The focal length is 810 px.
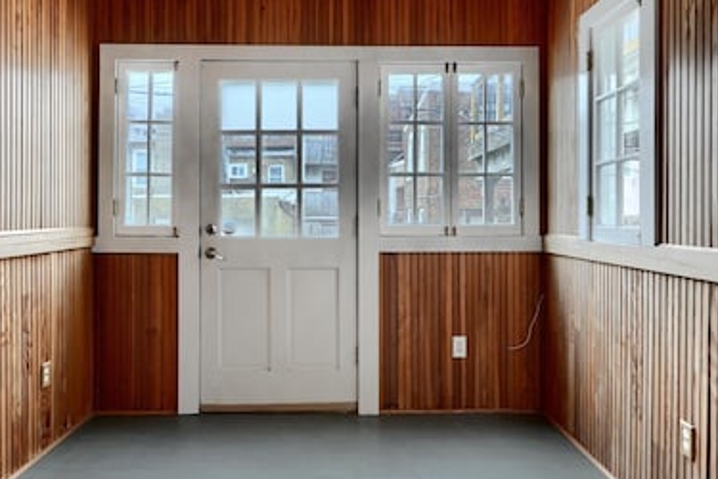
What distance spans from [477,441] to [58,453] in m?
2.02

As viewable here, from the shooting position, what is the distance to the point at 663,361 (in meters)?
2.96

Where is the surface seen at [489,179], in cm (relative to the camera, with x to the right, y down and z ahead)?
(75, -35, 464)

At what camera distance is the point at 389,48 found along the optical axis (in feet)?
15.0

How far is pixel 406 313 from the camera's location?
4.62 meters

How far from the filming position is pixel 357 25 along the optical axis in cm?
455

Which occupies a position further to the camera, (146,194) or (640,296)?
(146,194)

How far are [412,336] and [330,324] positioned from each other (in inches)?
18.7

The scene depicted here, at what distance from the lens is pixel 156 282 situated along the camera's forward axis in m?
4.56

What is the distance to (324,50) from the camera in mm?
4542

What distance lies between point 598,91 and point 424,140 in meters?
1.15

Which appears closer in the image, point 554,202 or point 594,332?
point 594,332

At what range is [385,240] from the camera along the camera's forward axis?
181 inches

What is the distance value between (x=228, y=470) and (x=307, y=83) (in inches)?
85.6

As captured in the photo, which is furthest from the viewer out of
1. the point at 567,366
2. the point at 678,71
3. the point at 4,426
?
the point at 567,366

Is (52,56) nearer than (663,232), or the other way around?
(663,232)

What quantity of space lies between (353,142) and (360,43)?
0.57m

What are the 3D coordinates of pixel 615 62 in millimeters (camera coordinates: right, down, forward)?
(1121, -775, 3533)

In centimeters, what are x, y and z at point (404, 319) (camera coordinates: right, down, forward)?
(26, 45, 462)

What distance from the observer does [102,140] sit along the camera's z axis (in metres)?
4.52

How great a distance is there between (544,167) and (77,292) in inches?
105

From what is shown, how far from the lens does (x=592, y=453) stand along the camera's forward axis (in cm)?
375

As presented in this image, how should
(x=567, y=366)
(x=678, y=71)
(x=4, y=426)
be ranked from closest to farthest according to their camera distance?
(x=678, y=71), (x=4, y=426), (x=567, y=366)
